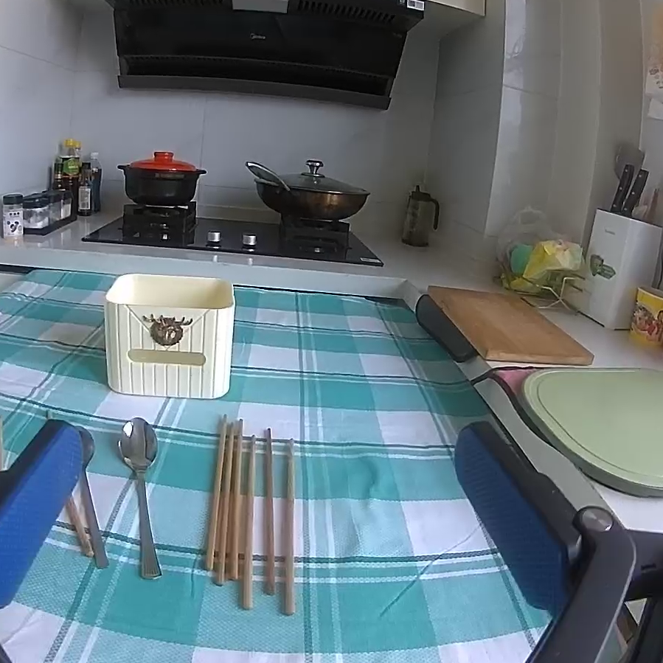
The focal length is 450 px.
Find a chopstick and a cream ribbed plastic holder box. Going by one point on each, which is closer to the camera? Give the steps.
Chopstick: pixel (211, 538), depth ≈ 34.1 cm
Cream ribbed plastic holder box: pixel (170, 329), depth ≈ 52.6 cm
Compare the depths: 34.1 < 52.6
Answer: chopstick
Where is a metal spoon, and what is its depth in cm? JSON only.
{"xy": [137, 439], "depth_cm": 43.9}
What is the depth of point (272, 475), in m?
0.43
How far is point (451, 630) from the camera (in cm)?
25.2
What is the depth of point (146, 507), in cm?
37.0
